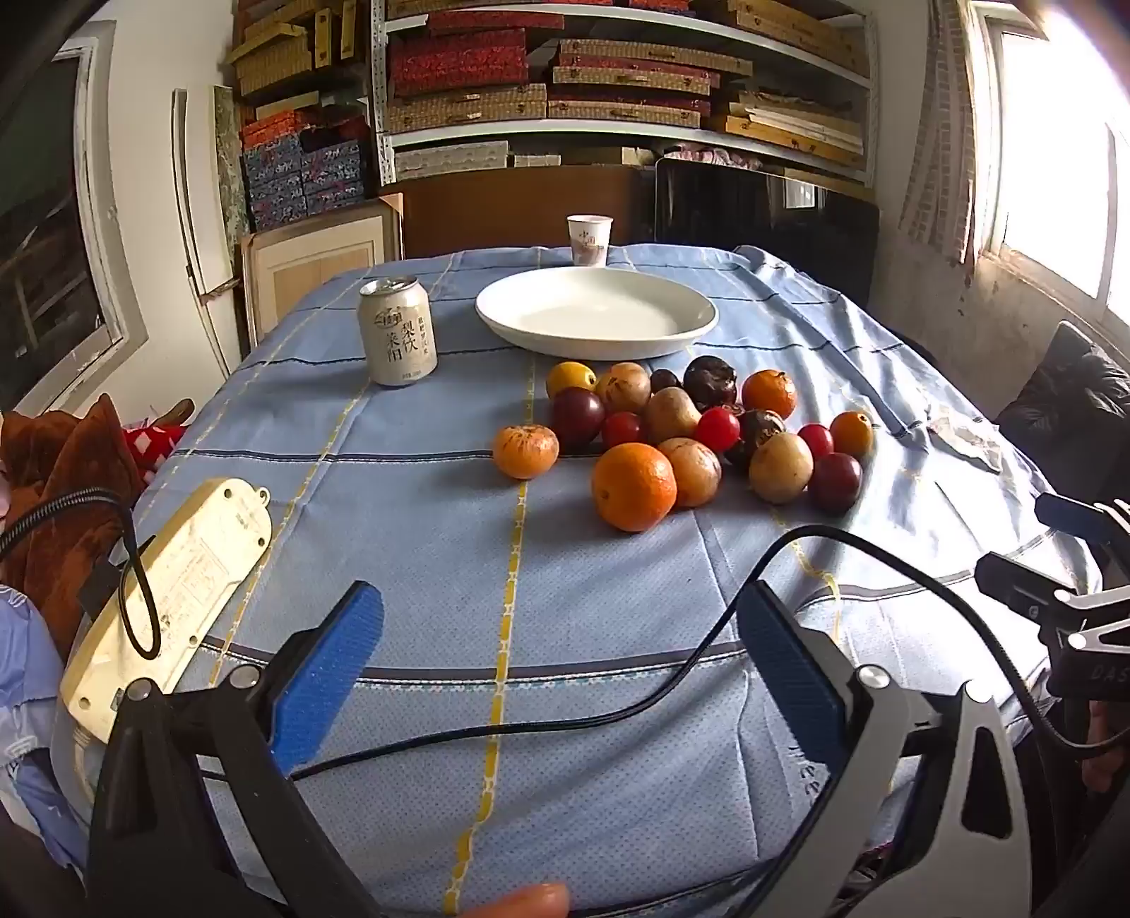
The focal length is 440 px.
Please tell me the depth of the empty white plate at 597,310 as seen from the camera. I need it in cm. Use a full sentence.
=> Along the camera's viewing axis, the empty white plate at 597,310 is 49.2 cm out.
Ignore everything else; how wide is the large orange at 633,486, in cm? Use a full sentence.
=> The real width of the large orange at 633,486 is roughly 4.6 cm.
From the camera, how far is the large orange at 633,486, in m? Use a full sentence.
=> Measured from the camera, the large orange at 633,486 is 0.219 m away.
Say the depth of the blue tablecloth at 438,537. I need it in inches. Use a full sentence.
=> The blue tablecloth at 438,537 appears at a camera distance of 9.3 in.
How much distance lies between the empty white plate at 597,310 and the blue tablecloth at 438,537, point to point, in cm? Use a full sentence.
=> From the empty white plate at 597,310 to the blue tablecloth at 438,537 it is 35.9 cm.
